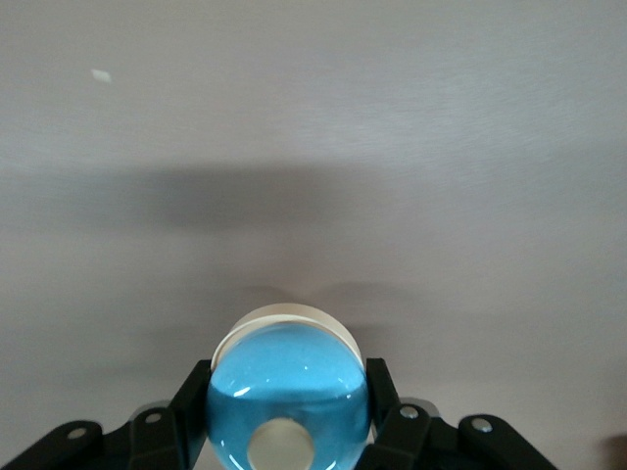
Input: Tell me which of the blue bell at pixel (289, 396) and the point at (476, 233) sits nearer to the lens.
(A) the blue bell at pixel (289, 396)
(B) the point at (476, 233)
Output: (A)
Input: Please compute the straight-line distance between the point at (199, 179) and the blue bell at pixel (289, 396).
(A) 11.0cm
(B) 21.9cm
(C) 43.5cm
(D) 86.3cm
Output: (A)
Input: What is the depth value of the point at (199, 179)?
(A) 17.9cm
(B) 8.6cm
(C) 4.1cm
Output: (A)
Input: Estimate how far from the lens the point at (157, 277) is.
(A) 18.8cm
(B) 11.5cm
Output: (A)
